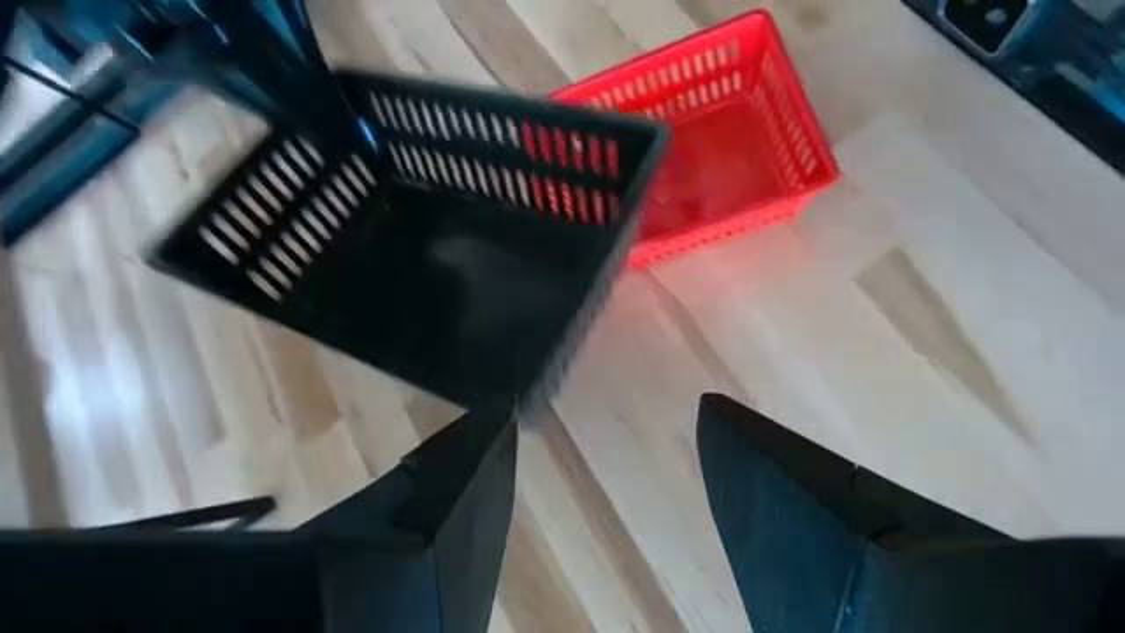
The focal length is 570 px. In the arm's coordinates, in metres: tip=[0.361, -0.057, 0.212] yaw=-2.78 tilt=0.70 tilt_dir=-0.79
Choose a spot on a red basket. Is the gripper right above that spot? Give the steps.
Red basket: at (747, 166)
Spot straight below the gripper: (716, 462)
Offset right in the image ≈ 0.031 m
Offset up in the image ≈ 0.175 m
Image right, in the arm's axes = (cos(yaw), sin(yaw)) = (cos(-2.78), sin(-2.78)) = (-0.935, -0.354)
Image up, in the arm's axes = (-sin(yaw), cos(yaw)) = (0.354, -0.935)
Move = offset right × image right + offset up × image up = 0.031 × (-0.935, -0.354) + 0.175 × (0.354, -0.935) = (0.033, -0.175) m
Target = tip + move = (0.361, -0.057) + (0.033, -0.175) = (0.394, -0.232) m
Distance to move = √(0.033² + (-0.175)²) = 0.178 m
Lined up (within 0.02 m)? 0.178 ≥ 0.02, so no
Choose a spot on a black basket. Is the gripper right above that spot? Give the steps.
Black basket: at (505, 173)
Spot straight below the gripper: (716, 462)
Offset right in the image ≈ -0.081 m
Offset up in the image ≈ 0.133 m
Image right, in the arm's axes = (cos(yaw), sin(yaw)) = (cos(-2.78), sin(-2.78)) = (-0.935, -0.354)
Image up, in the arm's axes = (-sin(yaw), cos(yaw)) = (0.354, -0.935)
Move = offset right × image right + offset up × image up = -0.081 × (-0.935, -0.354) + 0.133 × (0.354, -0.935) = (0.123, -0.096) m
Target = tip + move = (0.361, -0.057) + (0.123, -0.096) = (0.484, -0.153) m
Distance to move = √(0.123² + (-0.096)²) = 0.156 m
Lined up (within 0.02 m)? 0.156 ≥ 0.02, so no
